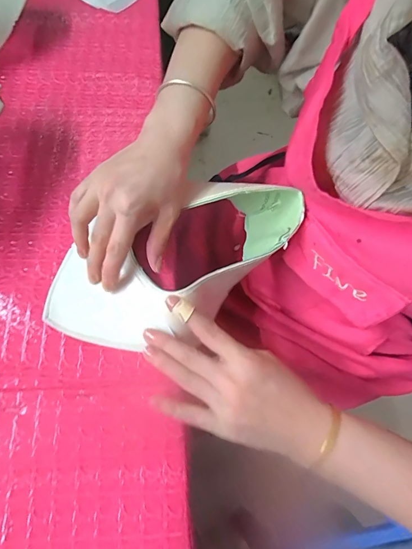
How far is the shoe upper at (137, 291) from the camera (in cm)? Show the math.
Edge pixels: (42, 319), (304, 200)
Real size ≈ 26.8 cm
Apparent size = √((304 − 42)² + (319 − 200)²) = 288 px
Focal length ≈ 330 px
Depth = focal length × real size ÷ apparent size = 330 × 26.8 ÷ 288 = 30.7 cm
